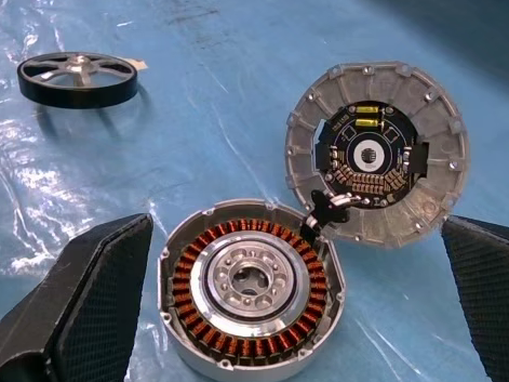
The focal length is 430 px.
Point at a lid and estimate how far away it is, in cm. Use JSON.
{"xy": [376, 134], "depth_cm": 21.8}
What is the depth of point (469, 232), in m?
0.093
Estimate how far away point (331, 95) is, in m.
0.222
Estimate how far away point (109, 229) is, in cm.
8.9
